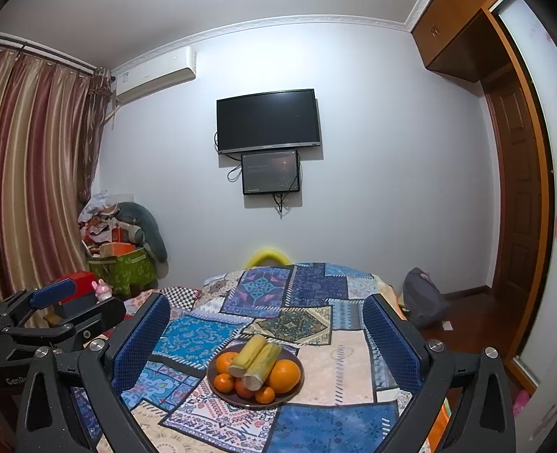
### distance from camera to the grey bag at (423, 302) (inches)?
roughly 53in

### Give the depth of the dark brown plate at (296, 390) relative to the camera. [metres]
roughly 0.35m

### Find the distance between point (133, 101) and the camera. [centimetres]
roughly 165cm

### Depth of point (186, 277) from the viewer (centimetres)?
roughly 179cm

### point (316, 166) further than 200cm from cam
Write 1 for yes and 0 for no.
0

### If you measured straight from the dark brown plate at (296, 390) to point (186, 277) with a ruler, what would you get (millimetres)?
roughly 1649mm

